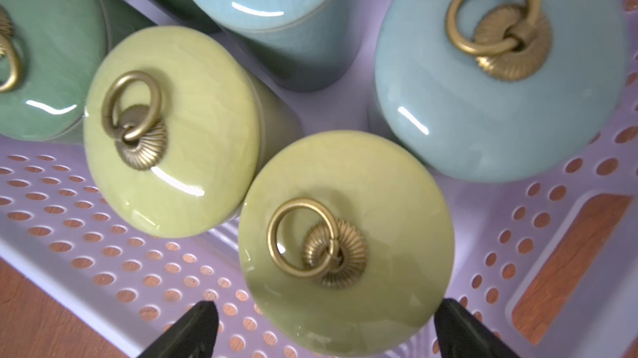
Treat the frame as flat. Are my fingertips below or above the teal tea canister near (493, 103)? below
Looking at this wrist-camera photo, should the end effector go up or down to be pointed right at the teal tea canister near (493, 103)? up
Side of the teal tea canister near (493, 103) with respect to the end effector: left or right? right
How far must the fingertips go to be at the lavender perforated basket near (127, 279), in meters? 0.110 m
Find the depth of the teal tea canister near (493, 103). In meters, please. 0.075 m
